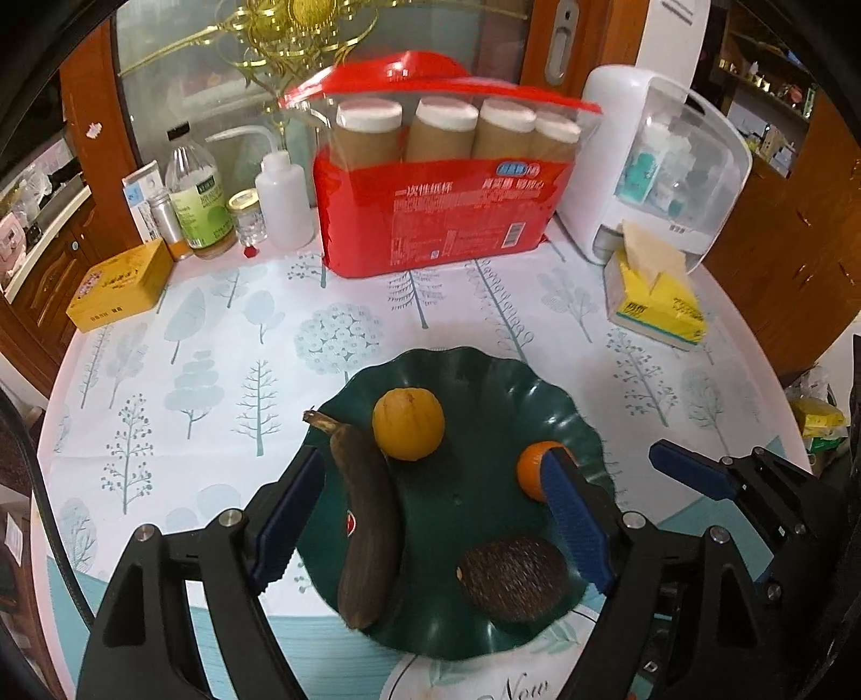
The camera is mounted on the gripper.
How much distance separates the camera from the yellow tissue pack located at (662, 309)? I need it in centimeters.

Around 31.1 cm.

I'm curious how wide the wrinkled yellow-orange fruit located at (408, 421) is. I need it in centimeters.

About 5.0 cm.

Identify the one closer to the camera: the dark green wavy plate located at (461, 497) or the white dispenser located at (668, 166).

Should be the dark green wavy plate.

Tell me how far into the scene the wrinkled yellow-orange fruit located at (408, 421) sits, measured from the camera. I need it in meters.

The depth is 0.215 m.

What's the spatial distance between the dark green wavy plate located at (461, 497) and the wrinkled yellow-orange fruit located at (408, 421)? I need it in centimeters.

approx 7.4 cm

